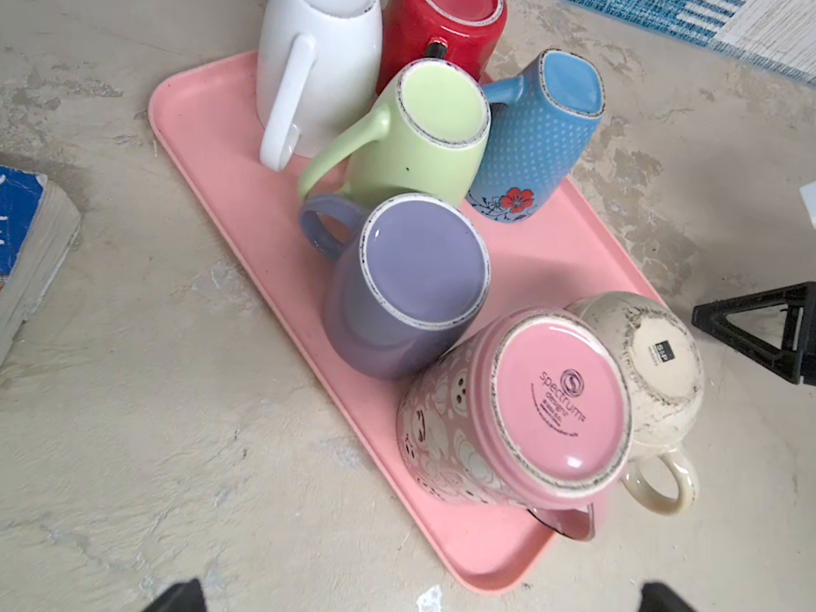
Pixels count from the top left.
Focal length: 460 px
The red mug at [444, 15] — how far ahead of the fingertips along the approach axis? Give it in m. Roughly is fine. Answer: The red mug at [444, 15] lies ahead of the gripper tips, along the gripper axis, by 0.29 meters.
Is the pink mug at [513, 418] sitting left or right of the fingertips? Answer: With the gripper as reference, the pink mug at [513, 418] sits to the right.
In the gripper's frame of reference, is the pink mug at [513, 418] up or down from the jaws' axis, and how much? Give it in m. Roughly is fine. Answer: In the gripper's own frame, the vertical correction needed to align with the pink mug at [513, 418] is 0.04 meters down.
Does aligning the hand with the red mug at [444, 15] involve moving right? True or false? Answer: True.
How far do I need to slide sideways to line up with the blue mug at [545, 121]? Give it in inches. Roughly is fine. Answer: Measured sideways from the fingers, the position of the blue mug at [545, 121] is 3 inches to the right.
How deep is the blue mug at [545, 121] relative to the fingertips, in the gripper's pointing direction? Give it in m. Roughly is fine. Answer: The forward distance from the fingertips along the approach axis to the blue mug at [545, 121] is 0.25 meters.
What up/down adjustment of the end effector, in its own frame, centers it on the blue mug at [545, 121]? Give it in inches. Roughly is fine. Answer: In the gripper frame, the vertical correction needed to align with the blue mug at [545, 121] is 2 inches up.
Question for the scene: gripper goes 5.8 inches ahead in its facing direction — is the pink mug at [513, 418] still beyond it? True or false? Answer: False.
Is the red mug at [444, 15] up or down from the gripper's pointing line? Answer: To aim directly at the red mug at [444, 15], the end effector must shift, in its own frame, up.
